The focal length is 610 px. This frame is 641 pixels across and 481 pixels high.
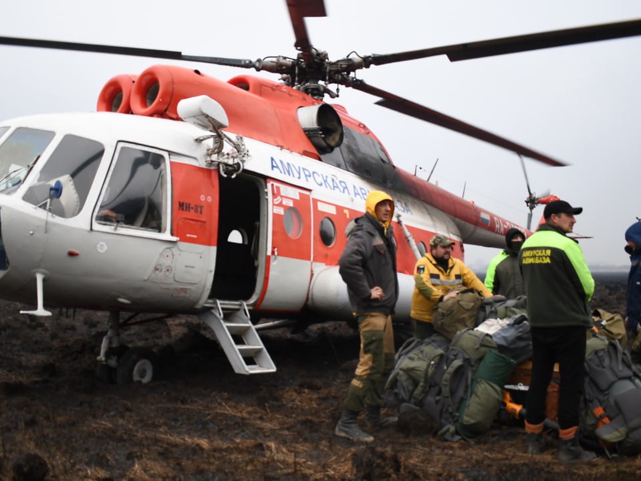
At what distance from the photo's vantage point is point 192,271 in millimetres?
6118

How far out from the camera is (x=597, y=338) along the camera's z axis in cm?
481

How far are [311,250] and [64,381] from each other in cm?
312

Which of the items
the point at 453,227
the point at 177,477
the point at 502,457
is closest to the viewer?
the point at 177,477

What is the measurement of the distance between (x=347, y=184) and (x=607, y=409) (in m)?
4.93

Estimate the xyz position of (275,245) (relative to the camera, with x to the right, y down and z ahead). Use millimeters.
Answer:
(-514, 60, 6900)

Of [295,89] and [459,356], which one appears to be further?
[295,89]

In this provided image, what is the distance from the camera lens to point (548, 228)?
4594 mm

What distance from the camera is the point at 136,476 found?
356cm

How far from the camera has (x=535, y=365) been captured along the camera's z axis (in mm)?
4500

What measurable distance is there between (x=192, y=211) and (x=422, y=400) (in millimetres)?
2867

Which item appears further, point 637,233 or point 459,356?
point 637,233

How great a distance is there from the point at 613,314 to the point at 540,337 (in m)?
1.44

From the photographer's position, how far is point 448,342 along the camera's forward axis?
5.56m

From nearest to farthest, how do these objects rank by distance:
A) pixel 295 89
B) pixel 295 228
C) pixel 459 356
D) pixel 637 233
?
pixel 459 356
pixel 637 233
pixel 295 228
pixel 295 89

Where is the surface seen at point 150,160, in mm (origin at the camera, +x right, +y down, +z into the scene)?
(-1662, -782, 5917)

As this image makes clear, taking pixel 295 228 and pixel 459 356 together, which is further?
pixel 295 228

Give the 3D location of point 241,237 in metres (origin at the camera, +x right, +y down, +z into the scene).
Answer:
(-1.25, -0.05, 9.70)

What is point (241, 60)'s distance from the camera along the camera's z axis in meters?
8.61

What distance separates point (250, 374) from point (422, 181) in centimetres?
551

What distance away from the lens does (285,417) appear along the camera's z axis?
542cm

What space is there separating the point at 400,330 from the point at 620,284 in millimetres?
35743

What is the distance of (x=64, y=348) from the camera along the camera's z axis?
28.0 ft
